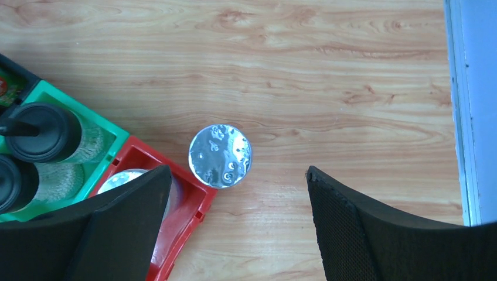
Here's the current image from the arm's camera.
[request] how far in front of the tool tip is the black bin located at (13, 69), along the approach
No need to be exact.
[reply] Around 17 cm forward.
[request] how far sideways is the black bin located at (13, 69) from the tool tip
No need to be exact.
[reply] Estimate: 27 cm left.
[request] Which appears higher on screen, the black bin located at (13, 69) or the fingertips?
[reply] The black bin located at (13, 69) is higher in the 2D image.
